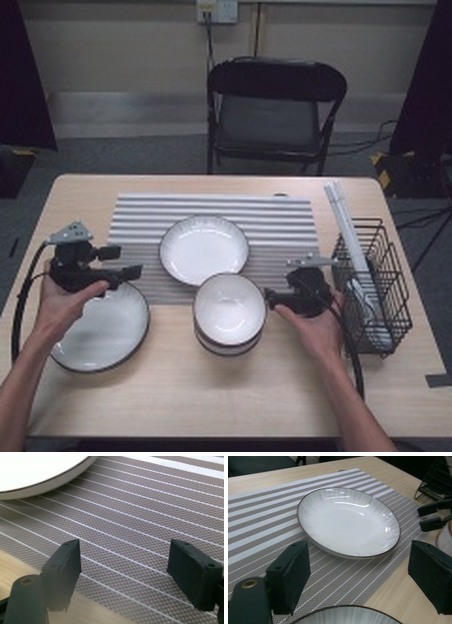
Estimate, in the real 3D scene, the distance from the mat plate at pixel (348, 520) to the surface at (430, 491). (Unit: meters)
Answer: About 0.308 m
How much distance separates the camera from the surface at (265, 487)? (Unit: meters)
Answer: About 0.326 m
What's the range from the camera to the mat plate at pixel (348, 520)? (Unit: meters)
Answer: About 0.295 m
